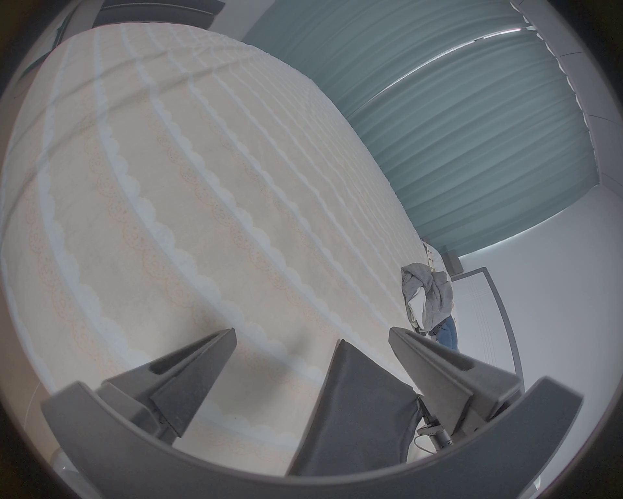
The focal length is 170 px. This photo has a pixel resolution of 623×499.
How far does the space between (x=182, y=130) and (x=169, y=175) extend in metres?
0.075

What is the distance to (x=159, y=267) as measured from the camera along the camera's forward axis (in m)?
0.101

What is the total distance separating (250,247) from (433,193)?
1641 mm

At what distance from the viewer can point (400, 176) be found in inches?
50.90

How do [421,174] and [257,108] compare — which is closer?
[257,108]

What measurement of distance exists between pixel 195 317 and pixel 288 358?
96mm

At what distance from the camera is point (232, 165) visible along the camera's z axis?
18.3cm

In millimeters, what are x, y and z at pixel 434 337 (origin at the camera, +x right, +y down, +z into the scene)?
(524, 365, 558)

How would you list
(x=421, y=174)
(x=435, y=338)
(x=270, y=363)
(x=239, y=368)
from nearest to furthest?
(x=239, y=368) < (x=270, y=363) < (x=435, y=338) < (x=421, y=174)

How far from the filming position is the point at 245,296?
14.4cm

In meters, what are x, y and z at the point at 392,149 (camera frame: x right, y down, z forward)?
(0.694, -0.847, 1.204)

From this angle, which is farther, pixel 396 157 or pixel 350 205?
pixel 396 157

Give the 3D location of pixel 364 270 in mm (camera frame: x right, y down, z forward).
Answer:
(107, 39, 320)

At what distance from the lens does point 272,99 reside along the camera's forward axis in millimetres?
322

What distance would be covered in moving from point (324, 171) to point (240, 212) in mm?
251

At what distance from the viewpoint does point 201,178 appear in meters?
0.149

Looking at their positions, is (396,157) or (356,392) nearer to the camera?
(356,392)

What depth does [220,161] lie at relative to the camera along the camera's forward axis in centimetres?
17.1

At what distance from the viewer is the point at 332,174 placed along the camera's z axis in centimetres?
37.3

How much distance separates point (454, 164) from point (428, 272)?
1.230m

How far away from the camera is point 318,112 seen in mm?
551

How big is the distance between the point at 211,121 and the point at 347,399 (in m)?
0.396

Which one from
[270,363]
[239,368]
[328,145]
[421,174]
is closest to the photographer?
[239,368]
